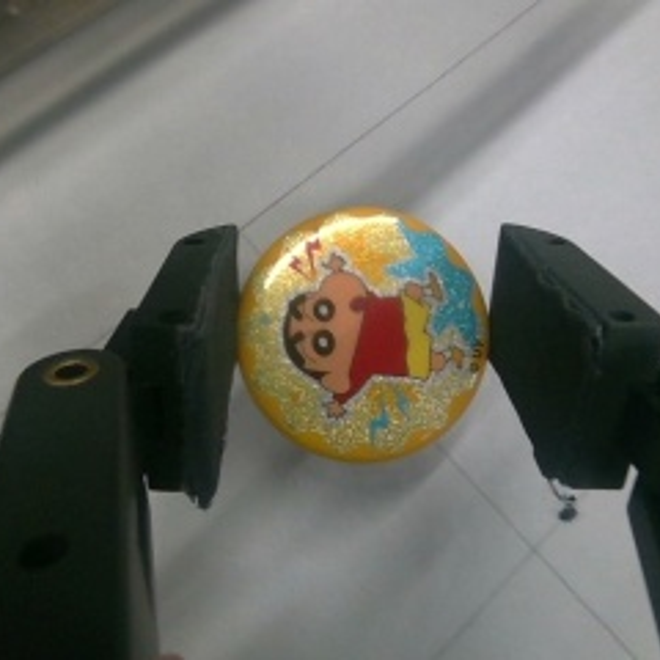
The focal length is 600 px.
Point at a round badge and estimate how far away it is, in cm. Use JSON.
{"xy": [361, 314], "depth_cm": 9.9}
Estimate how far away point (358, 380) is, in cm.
9.9
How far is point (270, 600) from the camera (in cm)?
11.3
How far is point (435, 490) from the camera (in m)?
0.121
